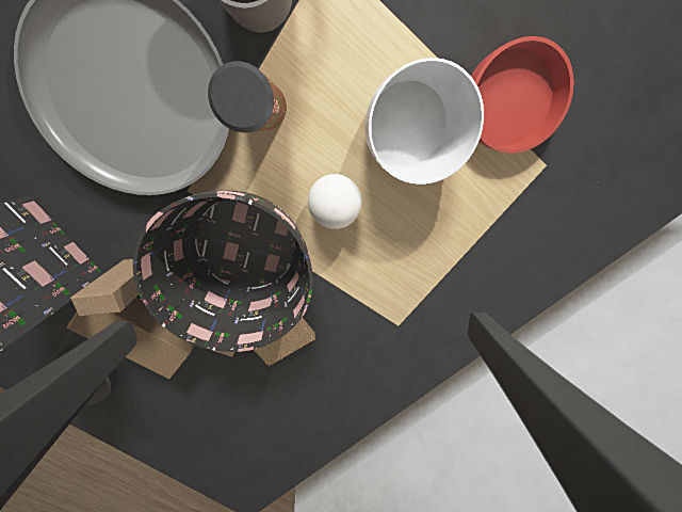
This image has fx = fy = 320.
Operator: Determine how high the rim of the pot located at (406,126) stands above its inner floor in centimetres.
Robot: 8 centimeters.
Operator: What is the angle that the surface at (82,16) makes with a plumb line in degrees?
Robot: 90°.
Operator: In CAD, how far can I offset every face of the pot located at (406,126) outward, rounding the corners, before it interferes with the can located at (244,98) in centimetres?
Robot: 9 centimeters.
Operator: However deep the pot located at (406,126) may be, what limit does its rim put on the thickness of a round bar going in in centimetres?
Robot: 11 centimeters.
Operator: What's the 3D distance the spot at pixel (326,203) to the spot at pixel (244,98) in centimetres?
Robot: 14 centimeters.
